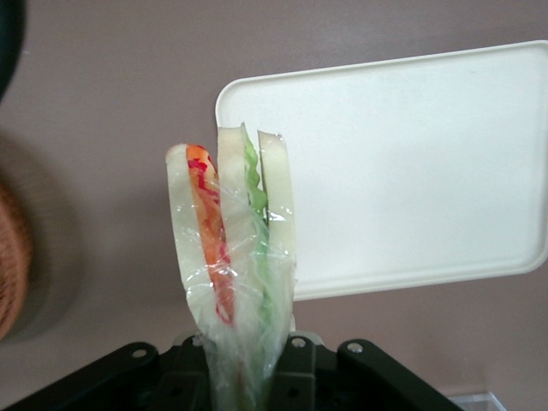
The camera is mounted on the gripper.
Q1. Are the camera and point <299, 244> separated by more than 83 cm?
A1. No.

Q2. Camera-to-point <436, 199> range, in centimeters?
A2. Looks like 39.8 cm.

Q3. Estimate the true distance between point <101, 324> and point <294, 167>. Give it in centimeters.
A3. ~32.9 cm

Q4. what is distance between point <431, 282> and point <299, 244>
Give it in centimeters.
A4. Close to 18.0 cm.

Q5. whether point <455, 331> is farther from the viewer than point <294, 167>
A5. Yes.

Q6. Quick check: how far is point <436, 199> from point <103, 126>, in centimeters?
A6. Around 39.8 cm.

